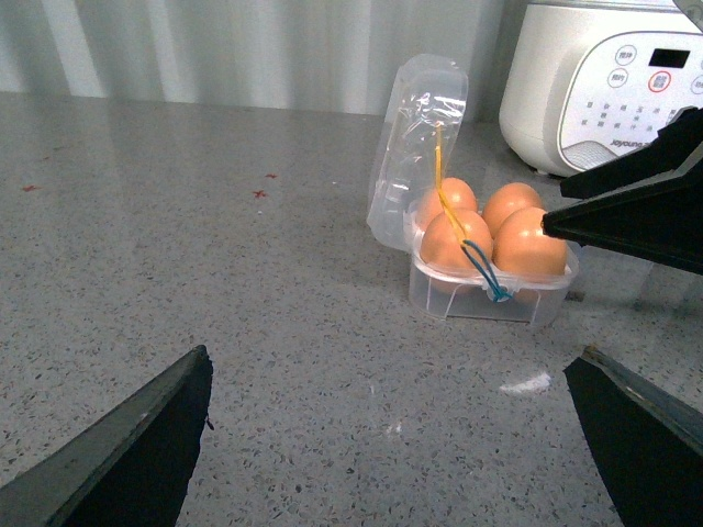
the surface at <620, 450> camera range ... 3.3 inches
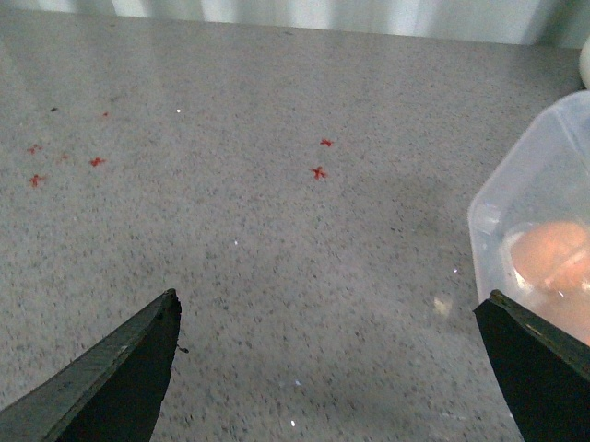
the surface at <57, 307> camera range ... 9.6 inches
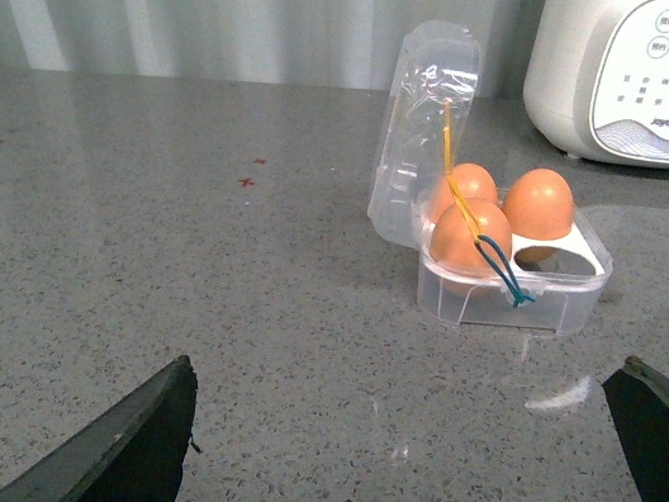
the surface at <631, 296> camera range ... 11.6 inches
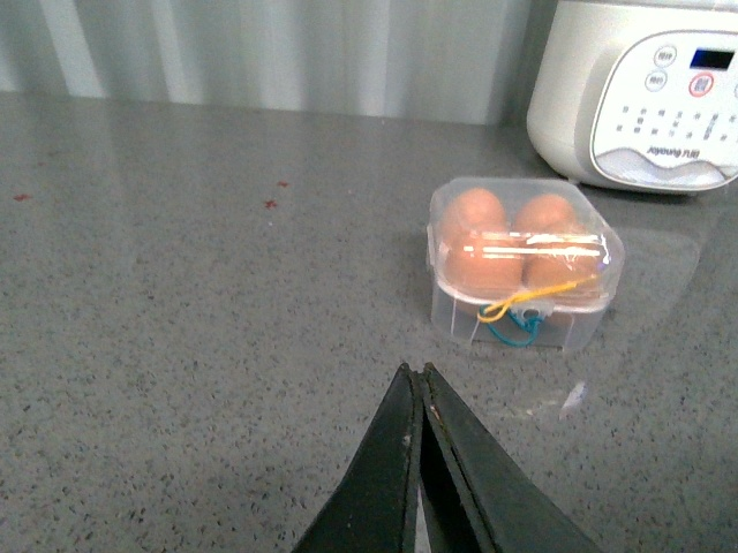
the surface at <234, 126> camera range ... 24.0 inches
